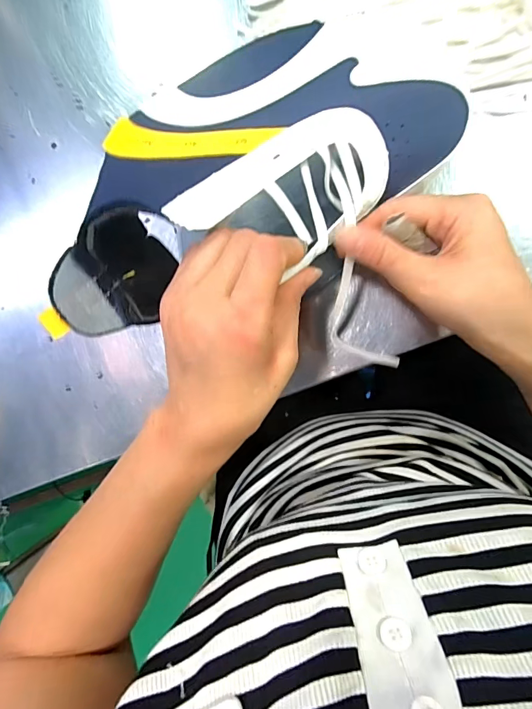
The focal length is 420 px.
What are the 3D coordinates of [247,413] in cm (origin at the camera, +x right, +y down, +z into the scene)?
(-1.0, 3.1, 22.1)

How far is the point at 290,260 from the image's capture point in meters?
0.205

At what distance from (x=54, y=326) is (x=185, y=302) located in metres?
0.082

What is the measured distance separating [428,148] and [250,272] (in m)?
0.133

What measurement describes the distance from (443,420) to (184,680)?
0.318 m

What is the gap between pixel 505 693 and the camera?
14.0 cm

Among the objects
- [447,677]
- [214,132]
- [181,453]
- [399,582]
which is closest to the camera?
[447,677]

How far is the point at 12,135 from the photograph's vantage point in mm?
373

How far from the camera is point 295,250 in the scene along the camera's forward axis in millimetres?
208

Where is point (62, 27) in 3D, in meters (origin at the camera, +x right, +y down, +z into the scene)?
(-0.177, -0.285, 0.361)

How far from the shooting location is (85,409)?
0.379 meters

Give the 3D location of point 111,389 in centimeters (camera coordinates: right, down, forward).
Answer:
(-14.0, 3.2, 37.6)

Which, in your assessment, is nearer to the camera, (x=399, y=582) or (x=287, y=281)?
(x=399, y=582)

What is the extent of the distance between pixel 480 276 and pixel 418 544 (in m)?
0.135

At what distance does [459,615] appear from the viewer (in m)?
0.161

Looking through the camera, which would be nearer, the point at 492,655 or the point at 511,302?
the point at 492,655

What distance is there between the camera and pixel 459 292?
0.712 ft

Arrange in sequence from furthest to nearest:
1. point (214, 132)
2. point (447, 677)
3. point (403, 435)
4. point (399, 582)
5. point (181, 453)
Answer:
point (403, 435) → point (181, 453) → point (214, 132) → point (399, 582) → point (447, 677)

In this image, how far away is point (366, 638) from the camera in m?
0.159

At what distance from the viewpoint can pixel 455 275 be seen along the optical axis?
0.216 metres

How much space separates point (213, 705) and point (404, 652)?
2.94 inches

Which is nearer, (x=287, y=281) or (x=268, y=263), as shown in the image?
(x=268, y=263)

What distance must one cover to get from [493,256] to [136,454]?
0.746ft
